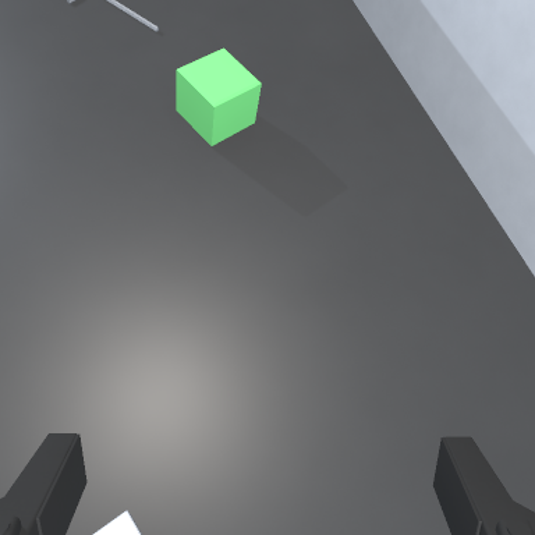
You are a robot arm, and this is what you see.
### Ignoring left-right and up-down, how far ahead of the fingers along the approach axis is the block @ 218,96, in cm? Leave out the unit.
16.3

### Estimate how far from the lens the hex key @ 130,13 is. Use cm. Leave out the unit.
32.2

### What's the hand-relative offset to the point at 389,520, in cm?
right by 4.9, then down by 7.1, then forward by 4.4

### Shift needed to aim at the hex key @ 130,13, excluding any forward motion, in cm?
left by 8.0, then up by 11.7

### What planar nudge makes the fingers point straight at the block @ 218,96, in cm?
left by 2.2, then up by 7.6

